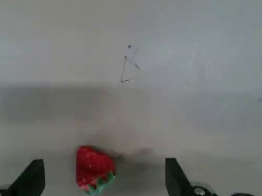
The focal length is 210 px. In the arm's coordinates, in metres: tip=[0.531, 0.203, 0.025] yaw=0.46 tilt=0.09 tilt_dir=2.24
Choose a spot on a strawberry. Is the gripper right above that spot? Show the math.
Strawberry: pixel (94, 168)
Spot straight below the gripper: (107, 158)
Offset right in the image: about -0.009 m
Offset up in the image: about -0.007 m
Image right, in the arm's axes = (cos(yaw), sin(yaw)) = (cos(0.46), sin(0.46)) = (0.896, 0.444)
Image up, in the arm's axes = (-sin(yaw), cos(yaw)) = (-0.444, 0.896)
Move = offset right * image right + offset up * image up = -0.009 * (0.896, 0.444) + (-0.007) * (-0.444, 0.896) = (-0.005, -0.010) m
Target = tip + move = (0.531, 0.203) + (-0.005, -0.010) = (0.526, 0.193) m
Distance to move = sqrt((-0.005)^2 + (-0.010)^2) = 0.011 m
Lined up (within 0.02 m)? 0.011 < 0.02, so yes
